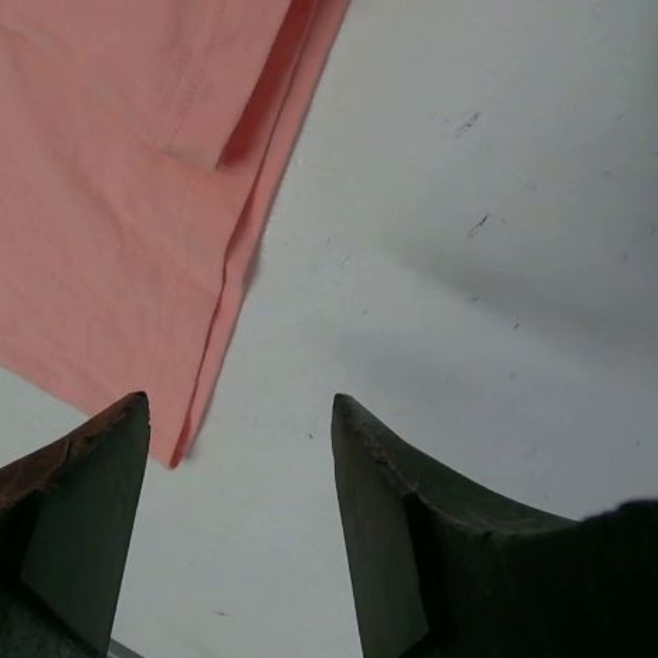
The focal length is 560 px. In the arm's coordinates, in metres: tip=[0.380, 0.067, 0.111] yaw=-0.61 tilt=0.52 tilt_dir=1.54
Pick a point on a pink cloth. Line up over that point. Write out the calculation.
Pink cloth: at (43, 176)
Going straight down, the gripper lands at: (319, 283)
Error right in the image: about -0.128 m
Error up in the image: about 0.040 m
Image right, in the arm's axes = (cos(yaw), sin(yaw)) = (cos(-0.61), sin(-0.61)) = (0.820, -0.573)
Image up, in the arm's axes = (-sin(yaw), cos(yaw)) = (0.573, 0.820)
Move = error right * image right + error up * image up = -0.128 * (0.820, -0.573) + 0.040 * (0.573, 0.820) = (-0.082, 0.106) m
New position = tip + move = (0.380, 0.067) + (-0.082, 0.106) = (0.298, 0.173) m
Length of the move = sqrt((-0.082)^2 + 0.106^2) = 0.134 m
Lined up before moving (within 0.02 m)? 0.134 >= 0.02, so no
